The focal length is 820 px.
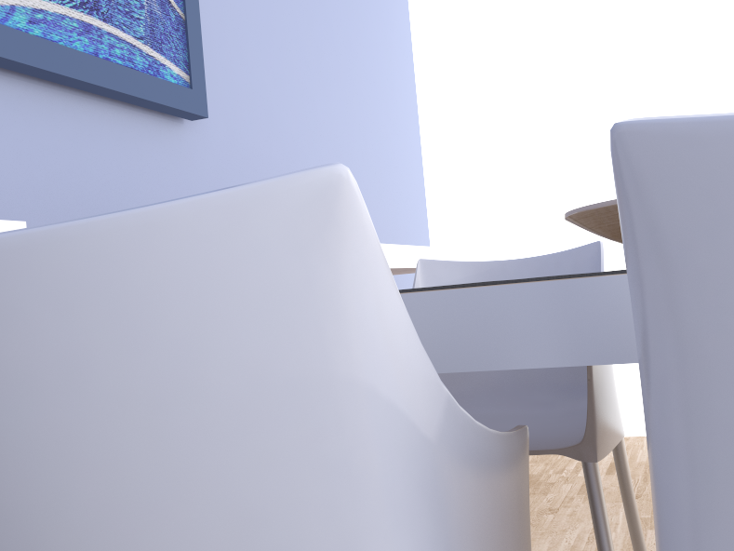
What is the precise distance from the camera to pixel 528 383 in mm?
1861

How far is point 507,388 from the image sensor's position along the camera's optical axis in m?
1.88

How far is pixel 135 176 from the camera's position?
191 cm

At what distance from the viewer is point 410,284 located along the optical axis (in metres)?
3.58

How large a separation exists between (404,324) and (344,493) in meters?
0.10

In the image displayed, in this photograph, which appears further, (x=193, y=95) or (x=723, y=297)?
(x=193, y=95)

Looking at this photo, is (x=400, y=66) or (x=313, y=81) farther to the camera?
(x=400, y=66)

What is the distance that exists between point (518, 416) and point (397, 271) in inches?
30.6

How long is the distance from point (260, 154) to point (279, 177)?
6.77ft

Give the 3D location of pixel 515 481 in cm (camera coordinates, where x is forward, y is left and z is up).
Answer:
(69, -13, -17)

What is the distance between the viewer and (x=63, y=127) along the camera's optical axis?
171 centimetres

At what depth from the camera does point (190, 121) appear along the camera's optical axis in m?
2.13

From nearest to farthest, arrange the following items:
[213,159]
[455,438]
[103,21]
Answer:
[455,438], [103,21], [213,159]

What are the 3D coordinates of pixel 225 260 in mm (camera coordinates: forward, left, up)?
(436, 74, 8)

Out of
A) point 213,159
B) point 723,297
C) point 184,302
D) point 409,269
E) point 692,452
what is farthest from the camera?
point 409,269

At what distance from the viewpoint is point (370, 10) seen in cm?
342

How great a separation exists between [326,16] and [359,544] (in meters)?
2.77

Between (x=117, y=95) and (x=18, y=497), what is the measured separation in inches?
57.4

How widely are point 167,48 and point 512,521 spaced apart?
1.59 m

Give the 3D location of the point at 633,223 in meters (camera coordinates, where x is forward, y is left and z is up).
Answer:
(0.39, -0.13, 0.02)

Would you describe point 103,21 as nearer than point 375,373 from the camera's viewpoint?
No

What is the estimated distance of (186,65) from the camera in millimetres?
2018

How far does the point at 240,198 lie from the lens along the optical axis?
1.42 feet
